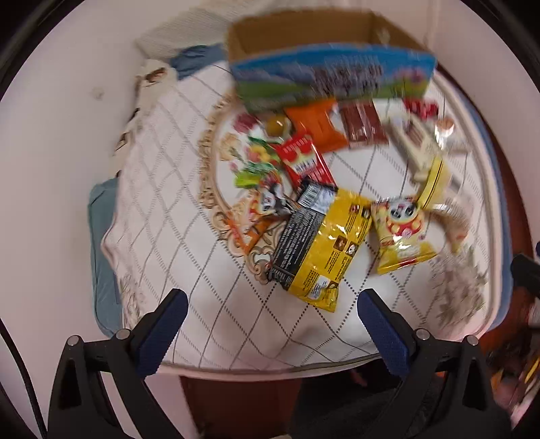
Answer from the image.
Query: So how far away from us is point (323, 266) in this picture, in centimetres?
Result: 21 centimetres.
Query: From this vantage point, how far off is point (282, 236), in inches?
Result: 9 inches.
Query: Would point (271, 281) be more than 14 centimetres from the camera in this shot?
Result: Yes.
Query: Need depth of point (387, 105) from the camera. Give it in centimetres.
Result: 22 centimetres.
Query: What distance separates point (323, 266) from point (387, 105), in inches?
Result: 9 inches.
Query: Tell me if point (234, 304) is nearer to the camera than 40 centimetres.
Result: Yes.
